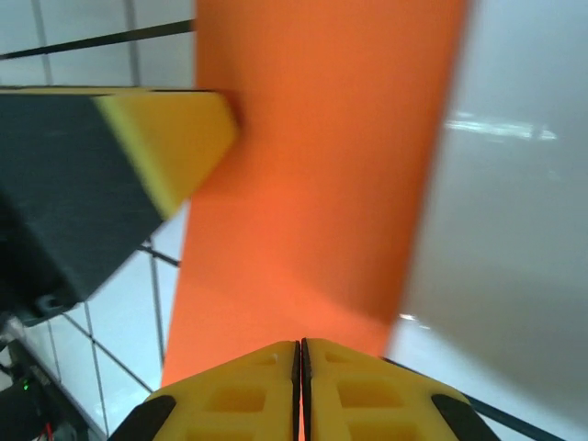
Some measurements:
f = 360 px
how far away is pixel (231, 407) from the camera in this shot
7.0 centimeters.

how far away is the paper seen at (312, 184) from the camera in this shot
11.2 centimeters.

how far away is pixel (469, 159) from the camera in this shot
8.3 centimeters.

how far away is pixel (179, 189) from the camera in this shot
10.1 centimeters.

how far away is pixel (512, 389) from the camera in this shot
8.8 centimeters.

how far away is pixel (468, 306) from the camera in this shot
9.1 centimeters.

